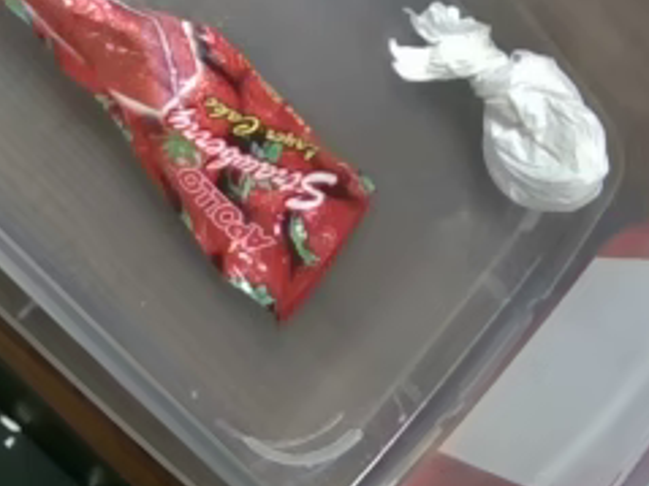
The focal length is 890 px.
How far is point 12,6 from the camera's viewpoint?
228mm

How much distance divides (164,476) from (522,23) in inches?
7.38

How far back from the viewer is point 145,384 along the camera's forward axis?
0.529 ft

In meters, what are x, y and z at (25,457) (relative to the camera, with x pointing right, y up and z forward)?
(-0.084, -0.060, 0.238)

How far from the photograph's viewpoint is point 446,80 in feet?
0.98

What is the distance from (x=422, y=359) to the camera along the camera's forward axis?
0.29 m

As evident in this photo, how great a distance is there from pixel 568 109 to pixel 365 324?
0.09 meters

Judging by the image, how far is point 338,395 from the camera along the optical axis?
0.913 feet

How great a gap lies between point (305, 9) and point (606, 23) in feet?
0.30

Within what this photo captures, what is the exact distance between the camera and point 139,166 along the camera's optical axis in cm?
25.6

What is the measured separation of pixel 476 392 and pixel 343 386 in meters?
0.04

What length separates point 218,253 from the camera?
25.1 centimetres

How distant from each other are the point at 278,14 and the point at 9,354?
0.433ft

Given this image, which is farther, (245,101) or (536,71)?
(536,71)

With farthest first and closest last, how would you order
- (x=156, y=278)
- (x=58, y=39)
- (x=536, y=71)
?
(x=536, y=71) > (x=156, y=278) > (x=58, y=39)

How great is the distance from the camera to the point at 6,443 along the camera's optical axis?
0.773ft

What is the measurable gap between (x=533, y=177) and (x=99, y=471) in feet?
0.52

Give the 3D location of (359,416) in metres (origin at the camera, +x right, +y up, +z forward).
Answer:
(0.010, -0.055, 0.281)

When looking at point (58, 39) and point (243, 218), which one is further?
point (243, 218)

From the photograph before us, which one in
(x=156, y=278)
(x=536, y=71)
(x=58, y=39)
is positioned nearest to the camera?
(x=58, y=39)

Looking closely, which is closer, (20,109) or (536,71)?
(20,109)

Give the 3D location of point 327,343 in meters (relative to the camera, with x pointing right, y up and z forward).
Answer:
(0.000, -0.032, 0.278)

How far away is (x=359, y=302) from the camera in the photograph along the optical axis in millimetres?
283
